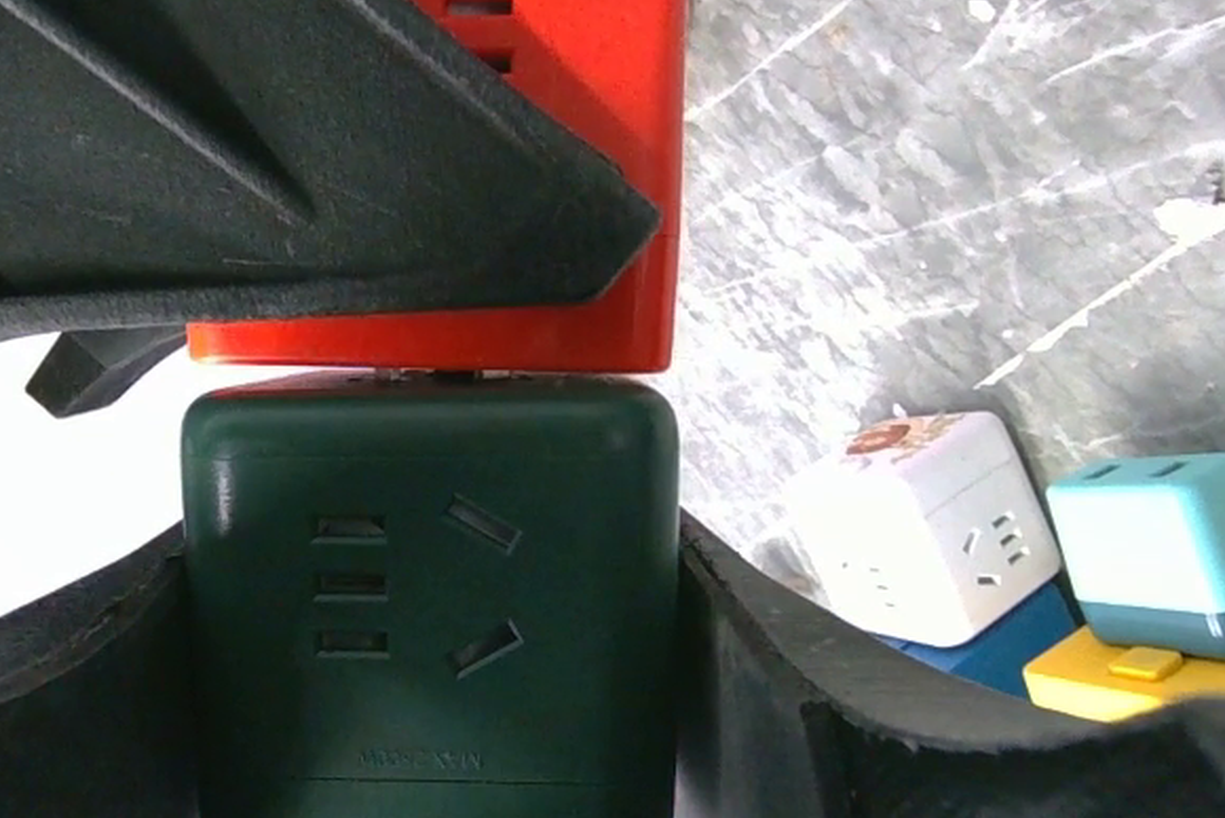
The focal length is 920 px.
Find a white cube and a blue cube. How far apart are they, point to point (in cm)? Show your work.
White cube: at (921, 529), depth ≈ 27.3 cm
Blue cube: at (1171, 552), depth ≈ 21.7 cm
Offset across the image ≈ 3.5 cm
Depth offset = 27.3 − 21.7 = 5.6 cm
Total distance = √(offset across the image² + depth offset²) = √(3.5² + 5.6²) = 6.6 cm
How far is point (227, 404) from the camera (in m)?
0.10
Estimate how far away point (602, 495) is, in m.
0.10
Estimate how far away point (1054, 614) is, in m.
0.29
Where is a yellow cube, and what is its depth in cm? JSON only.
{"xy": [1090, 679], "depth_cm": 23.1}
